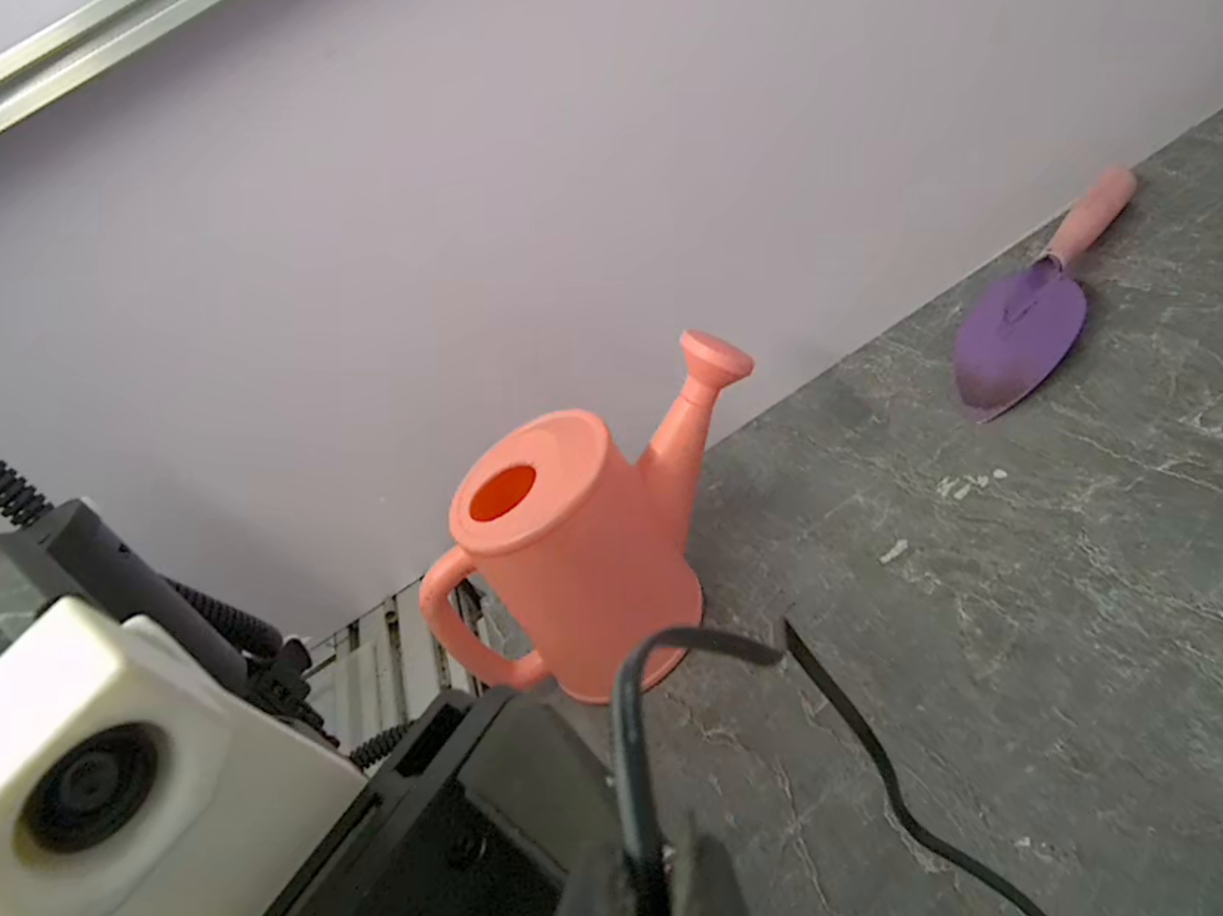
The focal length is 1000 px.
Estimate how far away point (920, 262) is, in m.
0.72
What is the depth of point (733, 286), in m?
0.68
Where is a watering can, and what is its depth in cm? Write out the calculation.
Position in the image: (572, 521)
Opposite edges: (464, 480), (689, 528)
Size in the image = sqrt((689 - 464)^2 + (528 - 480)^2) = 230 px
True size ≈ 12.4 cm
Distance from the camera = focal length * true size / size in the image = 1000 * 12.4 / 230 = 53.9 cm
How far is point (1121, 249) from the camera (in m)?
0.63
